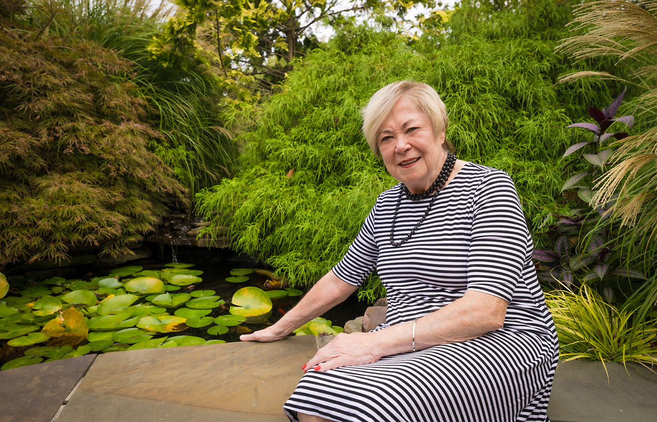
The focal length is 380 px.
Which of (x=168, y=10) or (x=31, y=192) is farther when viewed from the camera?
(x=168, y=10)

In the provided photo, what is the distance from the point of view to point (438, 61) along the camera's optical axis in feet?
9.86

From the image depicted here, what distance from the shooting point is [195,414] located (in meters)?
1.13

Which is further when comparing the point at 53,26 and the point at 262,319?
the point at 53,26

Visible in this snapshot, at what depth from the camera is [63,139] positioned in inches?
114

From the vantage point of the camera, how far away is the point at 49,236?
2.78 meters

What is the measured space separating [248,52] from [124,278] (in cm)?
279

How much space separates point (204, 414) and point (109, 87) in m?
3.13

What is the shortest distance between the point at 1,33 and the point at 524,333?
150 inches

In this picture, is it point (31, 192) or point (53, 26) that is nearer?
point (31, 192)

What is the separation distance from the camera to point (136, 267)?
11.3 feet

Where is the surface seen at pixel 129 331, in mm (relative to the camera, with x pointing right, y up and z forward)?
(-1160, -702, 2227)

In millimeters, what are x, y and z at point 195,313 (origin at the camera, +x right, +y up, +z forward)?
(-862, -670, 2482)

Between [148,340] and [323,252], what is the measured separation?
125 centimetres

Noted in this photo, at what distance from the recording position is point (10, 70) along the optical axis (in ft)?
8.87

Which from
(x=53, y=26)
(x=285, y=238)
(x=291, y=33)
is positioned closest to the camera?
(x=285, y=238)

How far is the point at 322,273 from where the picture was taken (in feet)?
9.07

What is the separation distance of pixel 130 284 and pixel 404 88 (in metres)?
2.51

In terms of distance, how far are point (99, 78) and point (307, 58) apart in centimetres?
202

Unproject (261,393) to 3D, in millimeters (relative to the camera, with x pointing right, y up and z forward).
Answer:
(-218, -594, 1243)

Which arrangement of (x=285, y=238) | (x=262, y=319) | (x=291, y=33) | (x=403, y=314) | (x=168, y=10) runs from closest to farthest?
(x=403, y=314) < (x=262, y=319) < (x=285, y=238) < (x=168, y=10) < (x=291, y=33)

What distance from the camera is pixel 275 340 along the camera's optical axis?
5.13ft

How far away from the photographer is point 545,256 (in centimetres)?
213
